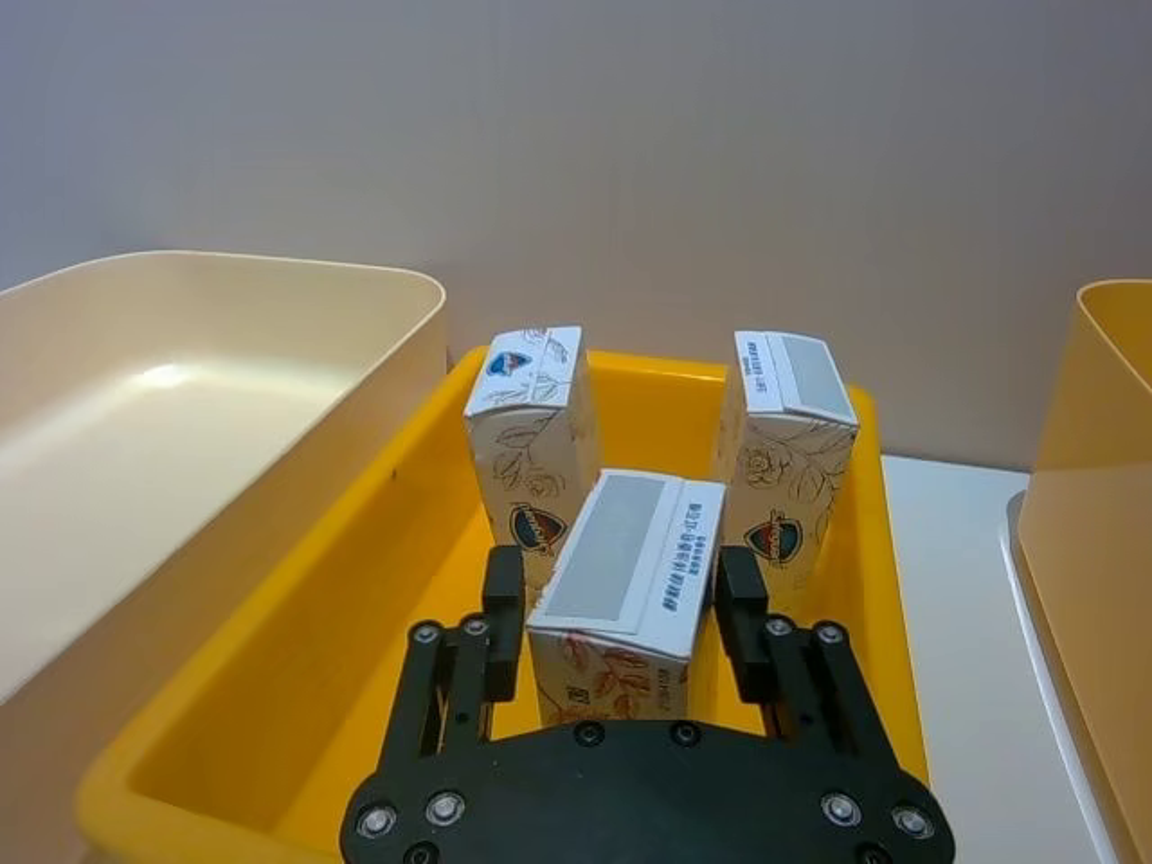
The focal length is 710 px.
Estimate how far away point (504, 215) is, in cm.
37.3
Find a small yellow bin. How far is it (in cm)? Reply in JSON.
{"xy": [242, 764], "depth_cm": 19.1}
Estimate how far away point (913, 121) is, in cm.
30.0
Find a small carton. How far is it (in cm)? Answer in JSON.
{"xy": [614, 625], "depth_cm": 14.9}
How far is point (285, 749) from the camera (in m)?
0.210
